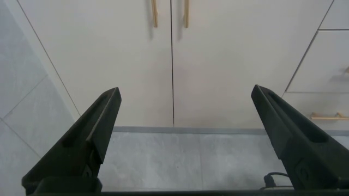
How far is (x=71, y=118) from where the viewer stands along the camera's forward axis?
676mm

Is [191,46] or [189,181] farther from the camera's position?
[189,181]

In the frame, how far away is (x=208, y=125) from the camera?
27.87 inches

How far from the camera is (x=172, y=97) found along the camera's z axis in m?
0.610

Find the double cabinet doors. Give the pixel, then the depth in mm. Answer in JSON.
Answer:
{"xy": [172, 64], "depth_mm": 523}

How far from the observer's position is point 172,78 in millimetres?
553

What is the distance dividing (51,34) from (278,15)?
1.913ft

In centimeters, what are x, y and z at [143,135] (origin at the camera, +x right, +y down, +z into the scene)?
(-13.8, 15.5, 78.7)

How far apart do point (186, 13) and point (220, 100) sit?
0.319m

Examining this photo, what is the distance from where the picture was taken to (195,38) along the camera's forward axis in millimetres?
468

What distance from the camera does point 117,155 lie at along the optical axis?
72.5 cm

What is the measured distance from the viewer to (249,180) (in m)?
0.665

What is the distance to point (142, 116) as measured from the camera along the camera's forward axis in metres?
0.669

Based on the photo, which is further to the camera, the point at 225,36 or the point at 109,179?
the point at 109,179

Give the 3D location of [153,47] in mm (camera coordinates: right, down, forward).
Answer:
(-59, -146, 483)

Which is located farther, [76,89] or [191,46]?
[76,89]

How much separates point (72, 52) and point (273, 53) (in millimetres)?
572

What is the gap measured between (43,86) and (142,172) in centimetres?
45.4
